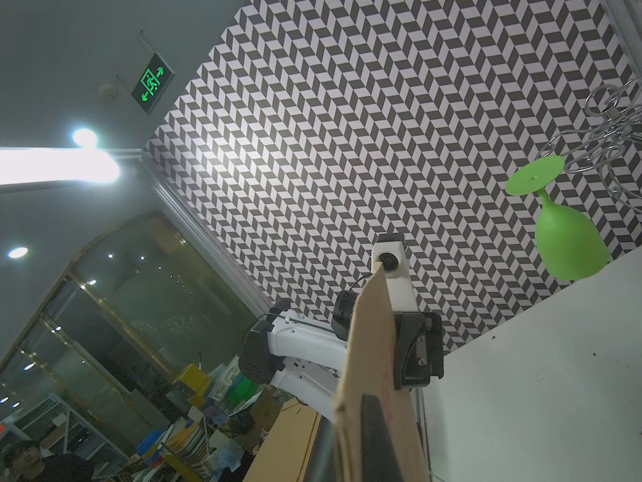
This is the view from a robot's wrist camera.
How much distance separates the camera from the surface at (231, 113)? Answer in cm.

The surface at (231, 113) sits about 65.9 cm away.

Determine whether the surface at (416, 31) is positioned farther from the camera than the surface at (506, 307). Answer yes or no.

No.

Could you tell me how far apart the surface at (506, 307) and the surface at (632, 68) really are? Answer in cm.

Around 50.1 cm, point to point.

Tell me how far into the scene the surface at (313, 154) sits, measured from the camera. Answer in cm.

About 64.2 cm.

From where this photo was taken, how far away is the surface at (620, 178)? Answer in cm.

50.9 cm or so.

depth of the surface at (632, 68)
Answer in cm.

It's roughly 46.3 cm from the lens.

How far away does the surface at (259, 50) sit from the point where this was shot? Answer in cm.

Approximately 60.3 cm.

